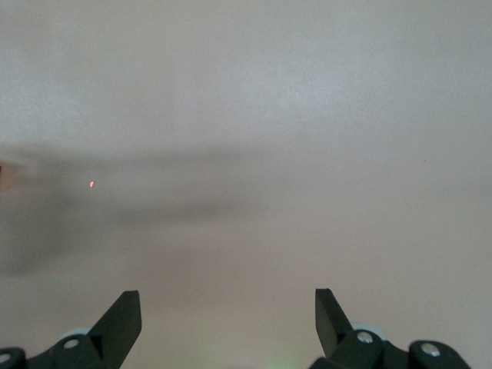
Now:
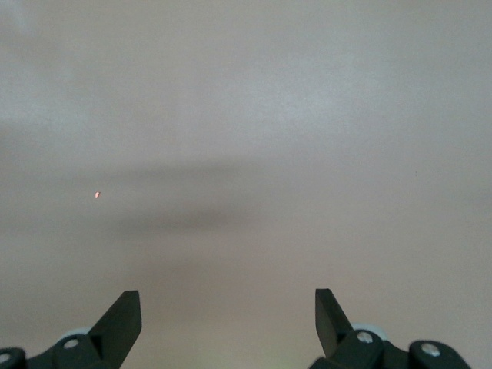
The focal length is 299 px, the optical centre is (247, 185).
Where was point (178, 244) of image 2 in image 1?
[177, 234]
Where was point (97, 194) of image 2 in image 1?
[91, 184]
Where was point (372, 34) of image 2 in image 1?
[382, 13]
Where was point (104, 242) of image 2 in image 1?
[100, 233]
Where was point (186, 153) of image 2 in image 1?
[184, 140]
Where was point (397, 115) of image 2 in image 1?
[407, 101]
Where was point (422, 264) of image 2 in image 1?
[428, 256]
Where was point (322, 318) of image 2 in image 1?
on the gripper
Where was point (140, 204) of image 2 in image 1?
[136, 194]
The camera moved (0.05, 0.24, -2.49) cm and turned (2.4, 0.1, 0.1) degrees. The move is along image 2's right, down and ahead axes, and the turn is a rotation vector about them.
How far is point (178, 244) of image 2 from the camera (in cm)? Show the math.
In image 1: (177, 234)
Lens distortion: small
Corrected for the turn = (177, 234) rotated by (-2.4, -0.1, -0.1) degrees = (176, 247)
Parallax in y = 247 - 244 = 3 px, too small to triangulate
Depth ≈ 62.5 cm
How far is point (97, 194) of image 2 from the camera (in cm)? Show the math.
In image 1: (91, 184)
Lens distortion: small
Corrected for the turn = (91, 184) rotated by (-2.4, -0.1, -0.1) degrees = (90, 197)
Parallax in x = 90 - 97 = -7 px, too small to triangulate
Depth ≈ 61.0 cm
